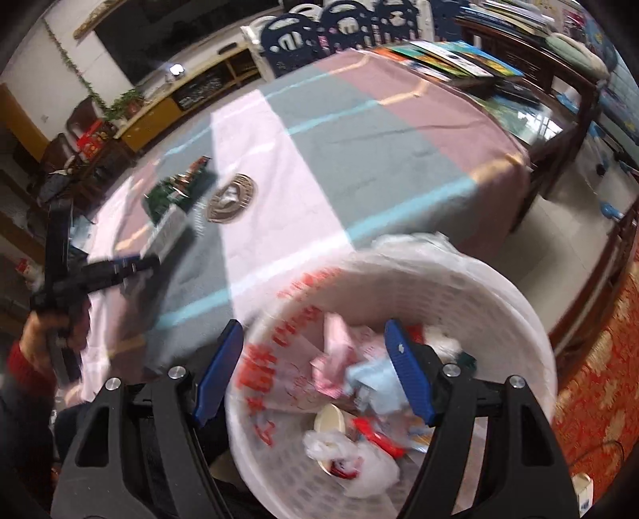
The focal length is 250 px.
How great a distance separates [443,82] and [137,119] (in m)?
2.378

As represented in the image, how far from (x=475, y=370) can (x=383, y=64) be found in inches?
22.03

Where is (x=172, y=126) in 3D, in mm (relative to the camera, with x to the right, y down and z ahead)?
(-1383, -1266, 1810)

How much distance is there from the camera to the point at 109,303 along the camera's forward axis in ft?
0.993

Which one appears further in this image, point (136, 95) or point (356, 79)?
point (136, 95)

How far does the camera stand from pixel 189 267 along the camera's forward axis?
0.901 ft

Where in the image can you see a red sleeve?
(30, 371)

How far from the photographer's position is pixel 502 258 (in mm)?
588

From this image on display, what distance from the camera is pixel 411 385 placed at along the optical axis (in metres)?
0.079

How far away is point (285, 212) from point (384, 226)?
0.108 metres

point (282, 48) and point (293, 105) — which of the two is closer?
point (293, 105)

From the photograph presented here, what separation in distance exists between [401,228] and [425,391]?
177 mm

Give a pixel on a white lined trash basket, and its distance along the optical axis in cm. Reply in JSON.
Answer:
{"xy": [519, 319], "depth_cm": 14.3}

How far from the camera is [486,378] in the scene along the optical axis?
20.1 cm

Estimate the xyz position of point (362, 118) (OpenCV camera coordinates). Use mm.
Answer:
(67, -205, 313)

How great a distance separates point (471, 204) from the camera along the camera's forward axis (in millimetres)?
223

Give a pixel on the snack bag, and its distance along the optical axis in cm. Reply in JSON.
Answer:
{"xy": [175, 191], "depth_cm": 28.6}

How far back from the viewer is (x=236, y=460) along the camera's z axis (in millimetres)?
154

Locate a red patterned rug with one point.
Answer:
(599, 379)

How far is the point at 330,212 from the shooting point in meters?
0.251

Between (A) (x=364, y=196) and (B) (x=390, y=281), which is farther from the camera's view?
(A) (x=364, y=196)
